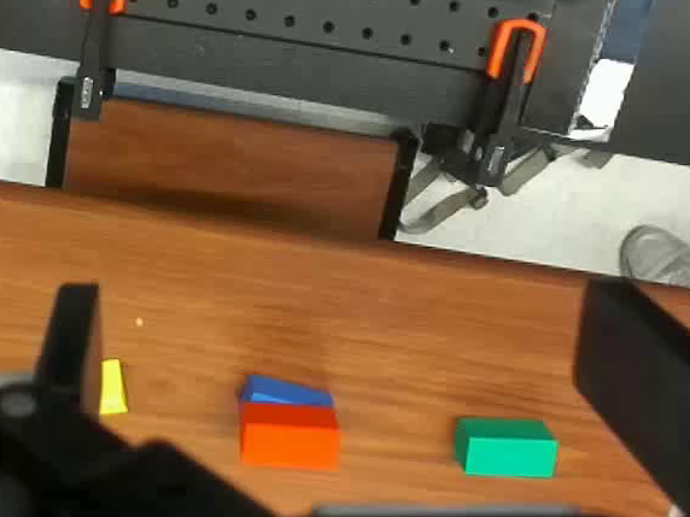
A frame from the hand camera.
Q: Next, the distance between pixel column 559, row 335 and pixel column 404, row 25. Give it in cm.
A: 24.0cm
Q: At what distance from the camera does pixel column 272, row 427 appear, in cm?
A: 59.1cm
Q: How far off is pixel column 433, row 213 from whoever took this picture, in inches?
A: 53.0in
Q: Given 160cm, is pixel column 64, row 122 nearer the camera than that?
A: Yes
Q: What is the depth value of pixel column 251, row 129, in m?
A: 1.219m
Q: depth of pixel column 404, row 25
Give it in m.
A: 0.565m
